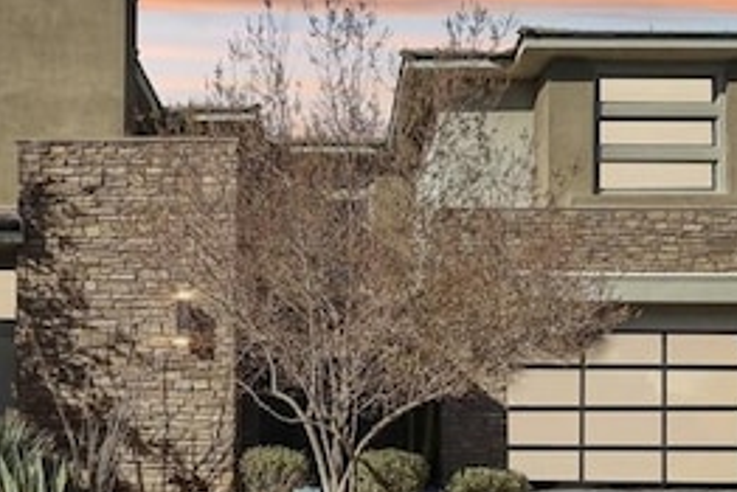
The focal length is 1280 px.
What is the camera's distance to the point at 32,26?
2233 centimetres

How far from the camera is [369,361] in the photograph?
12.9m

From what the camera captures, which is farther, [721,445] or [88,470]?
[721,445]

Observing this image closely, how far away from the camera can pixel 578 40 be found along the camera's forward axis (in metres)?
22.1

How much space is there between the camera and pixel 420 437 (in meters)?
21.6

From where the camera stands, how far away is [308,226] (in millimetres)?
12328

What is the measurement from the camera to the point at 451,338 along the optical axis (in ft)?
40.4

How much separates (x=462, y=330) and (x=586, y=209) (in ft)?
26.6

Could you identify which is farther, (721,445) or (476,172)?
(721,445)

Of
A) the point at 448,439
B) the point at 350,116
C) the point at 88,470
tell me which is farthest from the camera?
the point at 448,439

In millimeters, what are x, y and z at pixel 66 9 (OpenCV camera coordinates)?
(-5243, -4070, 22369)

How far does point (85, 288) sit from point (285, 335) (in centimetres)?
454

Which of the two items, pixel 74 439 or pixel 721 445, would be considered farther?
pixel 721 445

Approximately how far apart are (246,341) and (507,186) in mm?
4606

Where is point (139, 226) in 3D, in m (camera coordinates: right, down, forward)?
(-2.93, -0.25, 16.31)

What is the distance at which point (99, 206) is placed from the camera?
53.7 feet

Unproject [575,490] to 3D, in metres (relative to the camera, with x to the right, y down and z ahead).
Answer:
(3.24, 3.84, 19.97)

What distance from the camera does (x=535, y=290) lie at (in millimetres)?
13958

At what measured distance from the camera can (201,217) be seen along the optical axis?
46.9 ft

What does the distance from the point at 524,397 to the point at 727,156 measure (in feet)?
19.6

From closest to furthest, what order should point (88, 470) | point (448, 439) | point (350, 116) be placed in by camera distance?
point (350, 116), point (88, 470), point (448, 439)

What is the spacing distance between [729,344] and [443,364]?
31.5 feet

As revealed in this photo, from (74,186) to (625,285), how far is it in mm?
8656
